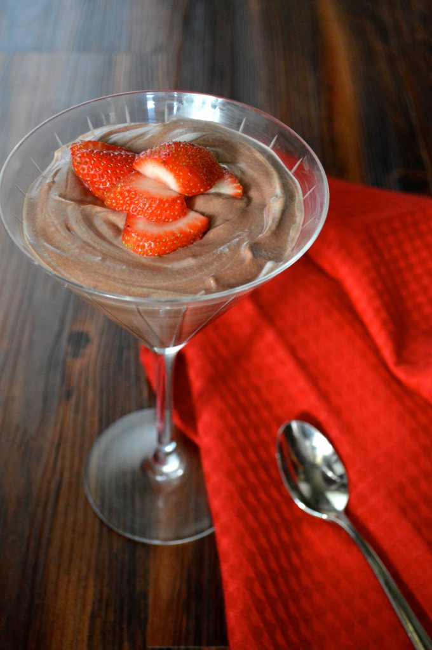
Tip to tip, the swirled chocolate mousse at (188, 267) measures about 0.095 m.
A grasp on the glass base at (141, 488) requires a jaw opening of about 0.061 m.
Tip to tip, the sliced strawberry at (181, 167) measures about 0.030 m.
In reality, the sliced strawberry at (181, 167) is 0.017 m wide.
